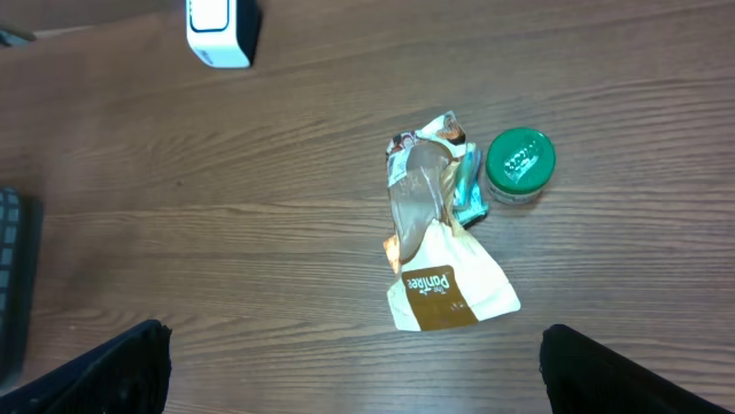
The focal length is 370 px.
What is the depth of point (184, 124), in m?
0.613
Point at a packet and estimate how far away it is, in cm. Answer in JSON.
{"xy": [451, 294], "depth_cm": 35.9}
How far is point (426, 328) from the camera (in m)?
0.392
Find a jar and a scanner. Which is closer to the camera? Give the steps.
Jar: at (519, 163), depth ≈ 36.9 cm
Scanner: at (221, 28), depth ≈ 54.5 cm
Compare the depths: 36.9 < 54.5
Answer: jar
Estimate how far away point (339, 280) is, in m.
0.488
